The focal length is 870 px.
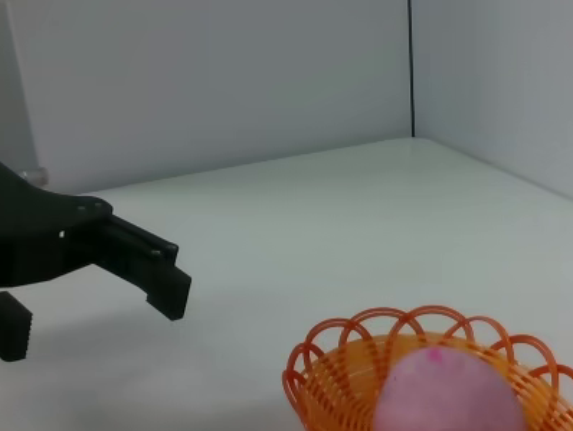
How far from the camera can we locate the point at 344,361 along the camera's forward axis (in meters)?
0.452

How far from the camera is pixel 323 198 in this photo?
78.5cm

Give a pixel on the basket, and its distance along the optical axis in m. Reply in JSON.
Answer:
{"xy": [326, 387], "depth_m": 0.439}

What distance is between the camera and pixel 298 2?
0.862m

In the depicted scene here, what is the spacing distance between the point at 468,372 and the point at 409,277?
0.769ft

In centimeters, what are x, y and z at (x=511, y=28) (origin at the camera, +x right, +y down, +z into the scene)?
(19.5, -16.2, 74.7)

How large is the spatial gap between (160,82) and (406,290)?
377 millimetres

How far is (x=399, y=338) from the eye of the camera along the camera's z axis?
460 millimetres

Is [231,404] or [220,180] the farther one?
[220,180]

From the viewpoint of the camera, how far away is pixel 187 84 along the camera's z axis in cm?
85.9

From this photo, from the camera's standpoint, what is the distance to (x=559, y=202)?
0.723 m

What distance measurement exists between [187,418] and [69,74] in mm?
454

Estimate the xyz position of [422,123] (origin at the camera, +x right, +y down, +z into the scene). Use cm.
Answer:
(14.8, -10.0, 93.9)

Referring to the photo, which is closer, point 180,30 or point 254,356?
point 254,356

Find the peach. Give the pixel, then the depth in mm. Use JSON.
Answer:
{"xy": [448, 421], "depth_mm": 366}

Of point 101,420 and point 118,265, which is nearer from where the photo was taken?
point 118,265

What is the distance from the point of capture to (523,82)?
75.0cm

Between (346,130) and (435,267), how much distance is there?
1.100ft

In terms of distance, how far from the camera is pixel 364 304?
0.577 meters
